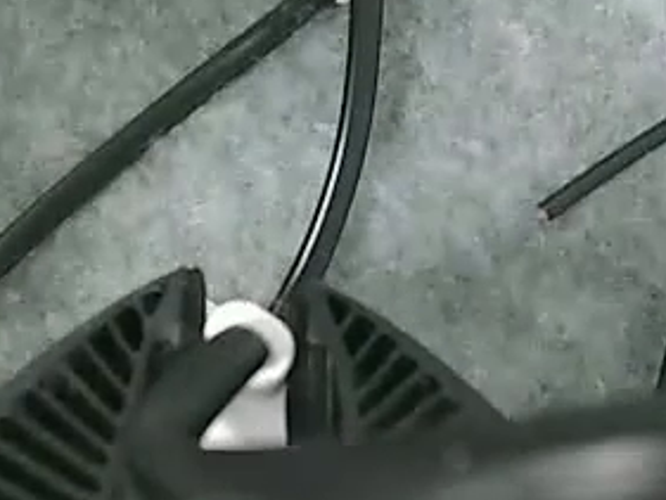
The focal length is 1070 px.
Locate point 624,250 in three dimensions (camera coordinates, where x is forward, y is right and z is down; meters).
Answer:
(0.178, 0.047, 0.000)

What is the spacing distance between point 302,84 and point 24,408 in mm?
87

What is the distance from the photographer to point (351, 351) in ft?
0.396

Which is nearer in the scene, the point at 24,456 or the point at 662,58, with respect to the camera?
the point at 24,456

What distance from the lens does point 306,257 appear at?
175mm

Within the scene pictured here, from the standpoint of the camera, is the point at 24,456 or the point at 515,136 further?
the point at 515,136

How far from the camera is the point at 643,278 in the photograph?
0.179 meters

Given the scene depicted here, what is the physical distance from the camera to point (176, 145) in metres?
0.175

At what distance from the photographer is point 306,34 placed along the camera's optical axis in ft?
0.574

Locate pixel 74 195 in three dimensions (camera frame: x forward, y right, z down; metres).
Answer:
(0.174, -0.042, -0.009)

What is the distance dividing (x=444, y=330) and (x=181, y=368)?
0.234 ft

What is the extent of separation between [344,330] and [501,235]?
0.063m

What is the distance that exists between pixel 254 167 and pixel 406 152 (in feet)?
0.082

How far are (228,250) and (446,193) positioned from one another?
0.121 ft

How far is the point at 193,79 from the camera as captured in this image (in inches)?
6.81

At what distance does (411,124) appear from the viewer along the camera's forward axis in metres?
0.176

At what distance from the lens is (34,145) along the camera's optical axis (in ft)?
0.572

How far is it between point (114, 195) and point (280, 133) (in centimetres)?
2.9

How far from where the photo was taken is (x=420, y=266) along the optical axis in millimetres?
178

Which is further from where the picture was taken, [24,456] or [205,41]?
[205,41]

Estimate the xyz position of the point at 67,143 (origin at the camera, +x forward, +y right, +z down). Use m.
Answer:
(0.174, -0.044, -0.017)
